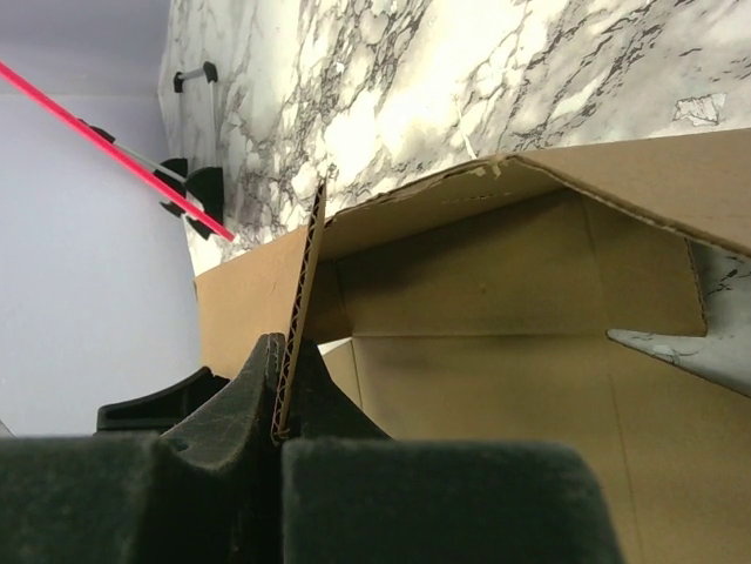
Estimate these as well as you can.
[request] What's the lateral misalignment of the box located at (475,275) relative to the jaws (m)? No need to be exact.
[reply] 0.07 m to the right.
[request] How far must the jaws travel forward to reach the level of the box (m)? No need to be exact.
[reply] 0.05 m.
